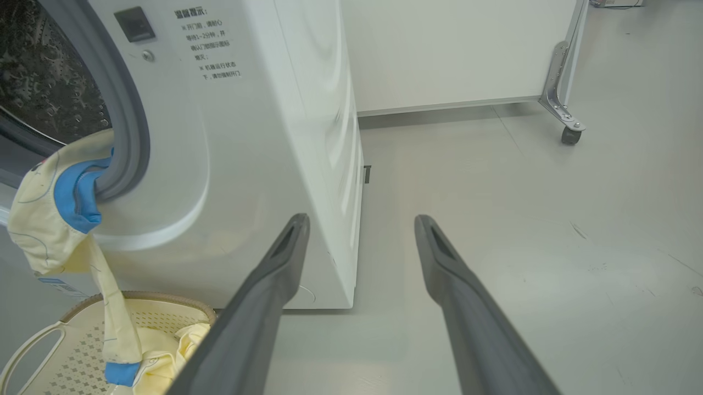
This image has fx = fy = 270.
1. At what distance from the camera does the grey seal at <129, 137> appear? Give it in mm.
Approximately 259 millimeters.
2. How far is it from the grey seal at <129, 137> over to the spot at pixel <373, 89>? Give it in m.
0.732 meters or so.
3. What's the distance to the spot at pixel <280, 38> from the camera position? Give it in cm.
Close to 21.4 centimeters.
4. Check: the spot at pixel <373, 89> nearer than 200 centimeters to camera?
yes
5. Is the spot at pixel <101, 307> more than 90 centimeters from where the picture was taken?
no
